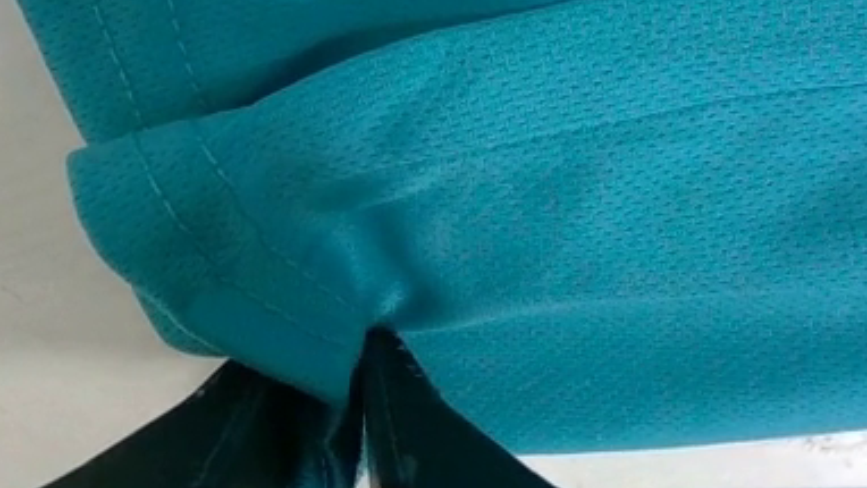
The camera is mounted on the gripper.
- the teal shirt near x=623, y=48 approach-axis distance ahead of gripper: 0.8 centimeters
- the teal shirt left-right relation to gripper: right
